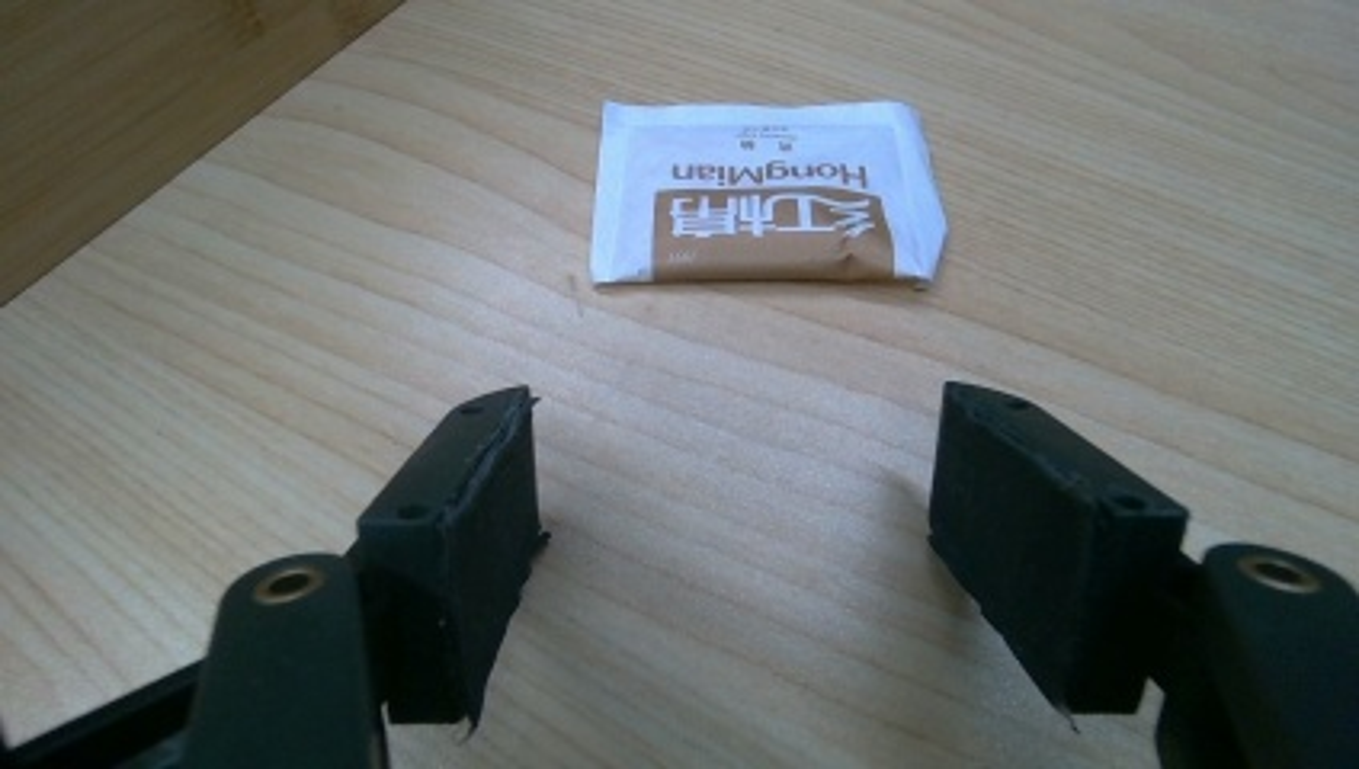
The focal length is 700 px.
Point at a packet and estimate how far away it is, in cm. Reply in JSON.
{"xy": [748, 193], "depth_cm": 13.4}
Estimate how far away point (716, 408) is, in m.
0.118
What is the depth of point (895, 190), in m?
0.136
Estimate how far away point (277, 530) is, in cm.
10.7
